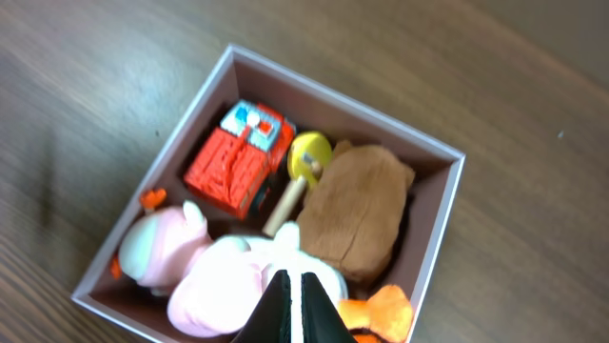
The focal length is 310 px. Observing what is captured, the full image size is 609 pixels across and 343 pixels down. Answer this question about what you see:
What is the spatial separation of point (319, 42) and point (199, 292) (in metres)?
0.283

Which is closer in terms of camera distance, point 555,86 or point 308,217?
point 308,217

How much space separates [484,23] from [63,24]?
48.2 cm

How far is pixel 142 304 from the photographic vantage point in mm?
200

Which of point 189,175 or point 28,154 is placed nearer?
point 189,175

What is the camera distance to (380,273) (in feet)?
0.784

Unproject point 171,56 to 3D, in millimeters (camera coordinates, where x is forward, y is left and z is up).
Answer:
(319, 135, 118)

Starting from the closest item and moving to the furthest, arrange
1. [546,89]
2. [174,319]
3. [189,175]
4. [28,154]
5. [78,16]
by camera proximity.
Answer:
[174,319] → [189,175] → [28,154] → [78,16] → [546,89]

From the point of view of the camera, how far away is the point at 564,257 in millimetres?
313

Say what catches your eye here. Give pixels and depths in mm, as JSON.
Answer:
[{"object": "red toy", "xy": [236, 163], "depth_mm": 225}, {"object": "pink soft toy", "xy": [214, 285], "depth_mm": 183}, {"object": "brown soft toy", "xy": [360, 211], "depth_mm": 216}]

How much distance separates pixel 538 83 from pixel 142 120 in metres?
0.450

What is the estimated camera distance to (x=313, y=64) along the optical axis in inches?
13.28

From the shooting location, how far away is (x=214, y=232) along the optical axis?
277 millimetres

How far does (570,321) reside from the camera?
0.296 m

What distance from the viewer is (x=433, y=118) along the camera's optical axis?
1.108ft

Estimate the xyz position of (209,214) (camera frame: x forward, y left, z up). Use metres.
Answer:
(0.280, 0.083, -0.040)

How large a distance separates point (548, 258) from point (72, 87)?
503 mm

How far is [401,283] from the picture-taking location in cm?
21.8
